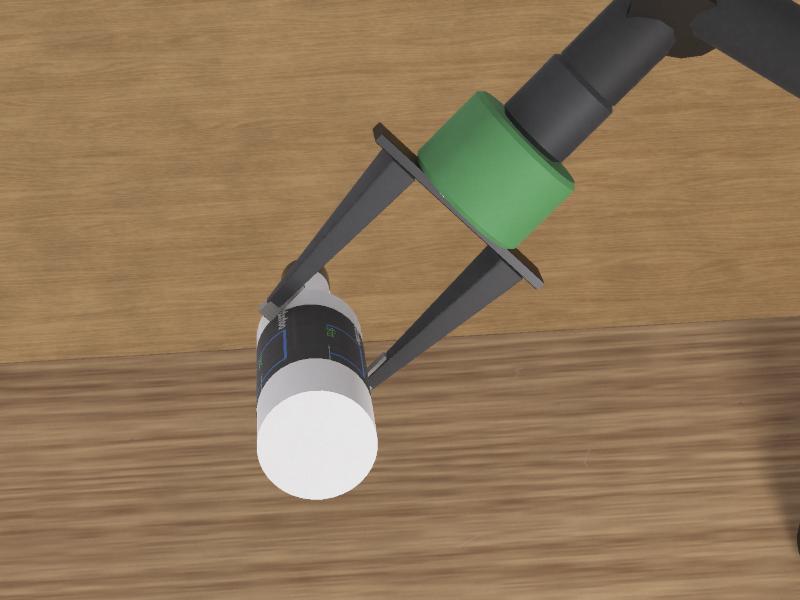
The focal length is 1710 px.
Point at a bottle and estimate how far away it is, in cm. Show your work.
Location: (314, 395)
Endpoints: (257, 392), (367, 376)
Size in pixels = √((367 − 257)² + (392 − 376)²) = 111 px
Physical size ≈ 5.7 cm
Depth = focal length × physical size / size in pixels = 1710 × 5.7 / 111 = 87.8 cm
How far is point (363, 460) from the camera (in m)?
0.851
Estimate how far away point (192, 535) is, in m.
1.024
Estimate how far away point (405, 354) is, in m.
0.950
